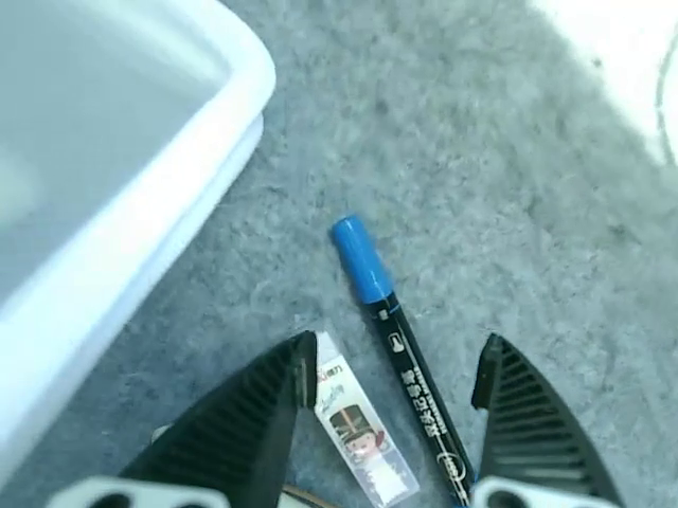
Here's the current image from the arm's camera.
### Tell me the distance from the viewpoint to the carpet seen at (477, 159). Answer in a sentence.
It's 14.5 cm away.

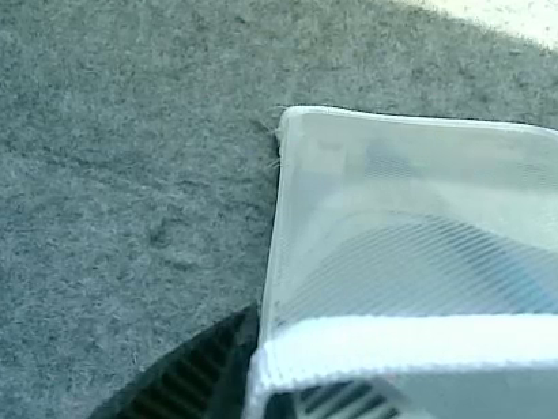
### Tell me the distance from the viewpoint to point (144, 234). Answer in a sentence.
It's 28.5 cm away.

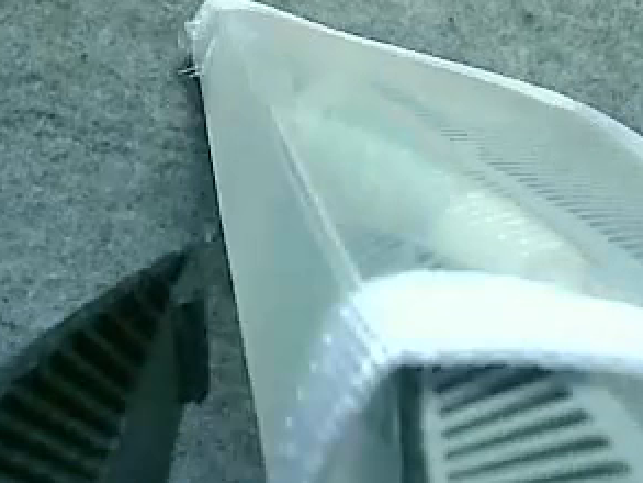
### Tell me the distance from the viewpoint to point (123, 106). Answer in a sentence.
It's 29.7 cm away.

